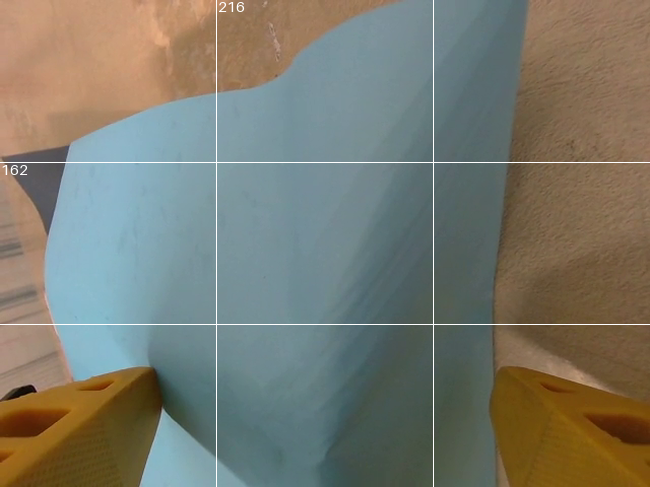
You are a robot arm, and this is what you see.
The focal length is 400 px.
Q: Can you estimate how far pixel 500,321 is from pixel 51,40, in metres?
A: 0.321 m.
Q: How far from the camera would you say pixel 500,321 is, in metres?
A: 0.106 m.
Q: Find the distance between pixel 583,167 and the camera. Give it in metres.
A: 0.084 m.
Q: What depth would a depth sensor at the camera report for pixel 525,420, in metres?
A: 0.080 m.
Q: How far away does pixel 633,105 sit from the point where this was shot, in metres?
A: 0.076 m.
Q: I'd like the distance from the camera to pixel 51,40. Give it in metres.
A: 0.266 m.
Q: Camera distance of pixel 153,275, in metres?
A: 0.103 m.
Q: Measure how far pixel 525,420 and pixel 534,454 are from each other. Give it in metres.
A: 0.006 m.
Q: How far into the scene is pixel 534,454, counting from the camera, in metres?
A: 0.077 m.
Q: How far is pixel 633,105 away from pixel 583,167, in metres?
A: 0.014 m.
